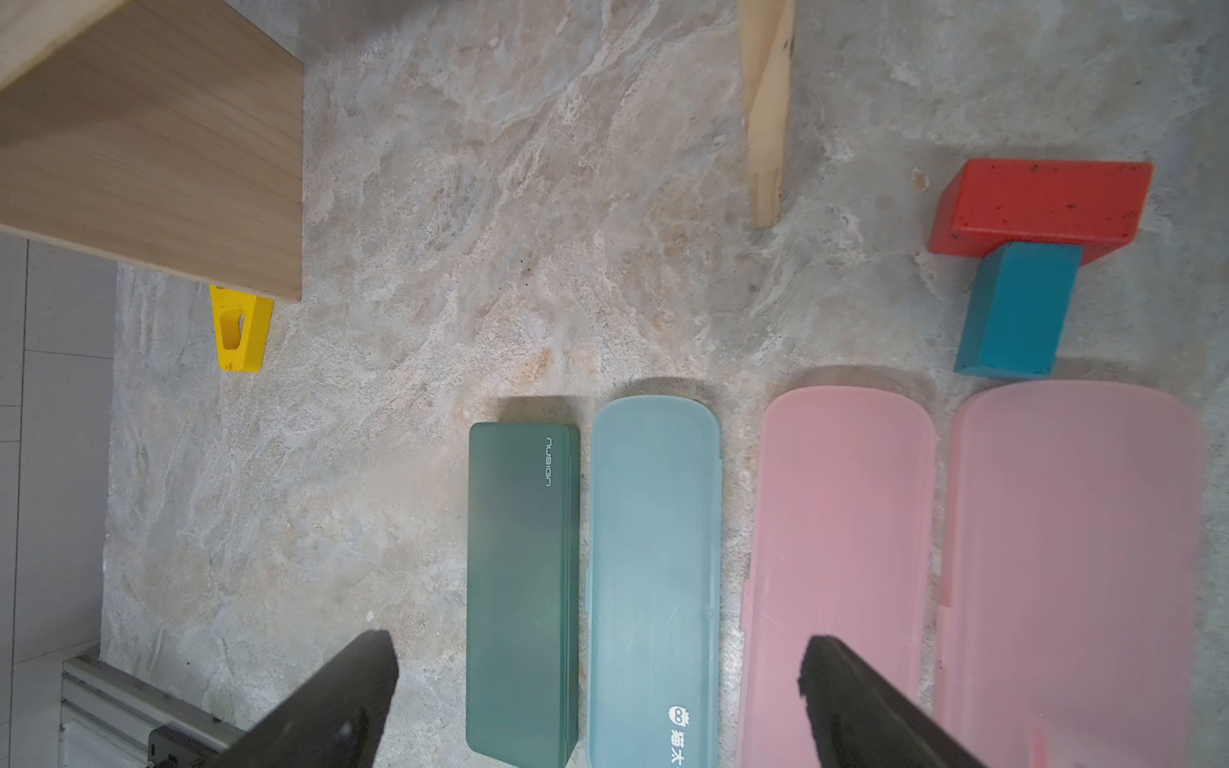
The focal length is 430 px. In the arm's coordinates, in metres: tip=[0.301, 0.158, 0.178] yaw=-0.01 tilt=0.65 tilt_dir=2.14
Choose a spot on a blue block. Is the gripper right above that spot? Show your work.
Blue block: at (1026, 276)
Spot straight below the gripper: (708, 518)
Error right in the image ~ 0.133 m
Error up in the image ~ 0.105 m
Image right, in the arm's axes = (cos(yaw), sin(yaw)) = (cos(-0.01), sin(-0.01)) = (1.000, -0.010)
Image up, in the arm's axes = (-sin(yaw), cos(yaw)) = (0.010, 1.000)
Move = error right * image right + error up * image up = 0.133 * (1.000, -0.010) + 0.105 * (0.010, 1.000) = (0.134, 0.104) m
Goal = tip + move = (0.301, 0.158) + (0.134, 0.104) = (0.435, 0.262) m
Length of the move = sqrt(0.134**2 + 0.104**2) = 0.170 m
Lined up (within 0.02 m)? 0.170 >= 0.02, so no
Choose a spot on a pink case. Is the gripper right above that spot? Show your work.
Pink case: at (847, 443)
Spot straight below the gripper: (708, 518)
Error right in the image ~ 0.069 m
Error up in the image ~ 0.040 m
Image right, in the arm's axes = (cos(yaw), sin(yaw)) = (cos(-0.01), sin(-0.01)) = (1.000, -0.010)
Image up, in the arm's axes = (-sin(yaw), cos(yaw)) = (0.010, 1.000)
Move = error right * image right + error up * image up = 0.069 * (1.000, -0.010) + 0.040 * (0.010, 1.000) = (0.069, 0.039) m
Goal = tip + move = (0.301, 0.158) + (0.069, 0.039) = (0.370, 0.197) m
Length of the move = sqrt(0.069**2 + 0.039**2) = 0.079 m
Lined up (within 0.02 m)? 0.079 >= 0.02, so no
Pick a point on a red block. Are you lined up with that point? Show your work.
Red block: at (1009, 201)
Spot straight below the gripper: (708, 518)
Error right in the image ~ 0.127 m
Error up in the image ~ 0.134 m
Image right, in the arm's axes = (cos(yaw), sin(yaw)) = (cos(-0.01), sin(-0.01)) = (1.000, -0.010)
Image up, in the arm's axes = (-sin(yaw), cos(yaw)) = (0.010, 1.000)
Move = error right * image right + error up * image up = 0.127 * (1.000, -0.010) + 0.134 * (0.010, 1.000) = (0.128, 0.133) m
Goal = tip + move = (0.301, 0.158) + (0.128, 0.133) = (0.429, 0.291) m
Length of the move = sqrt(0.128**2 + 0.133**2) = 0.185 m
Lined up (within 0.02 m)? 0.185 >= 0.02, so no
